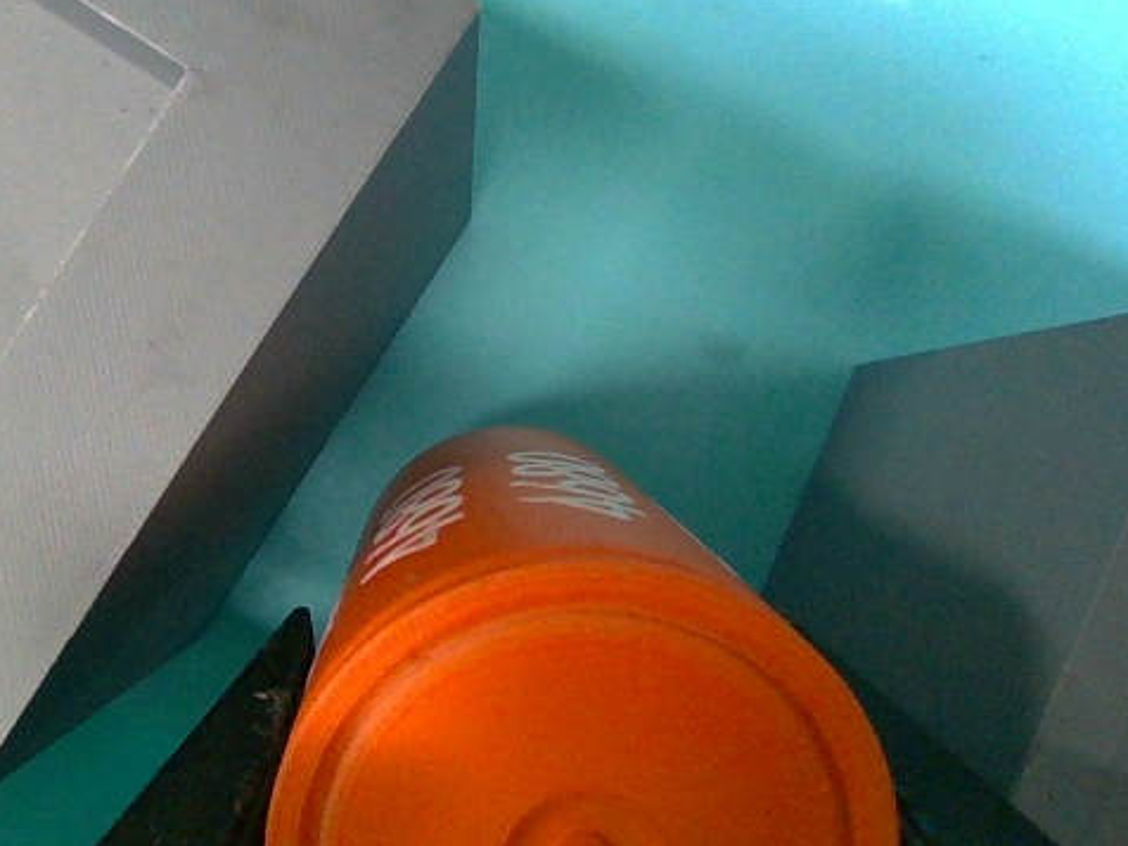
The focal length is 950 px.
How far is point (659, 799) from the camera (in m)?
0.064
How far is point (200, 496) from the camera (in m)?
0.099
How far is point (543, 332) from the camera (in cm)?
16.3
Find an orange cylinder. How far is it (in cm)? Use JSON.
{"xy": [572, 761], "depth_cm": 6.4}
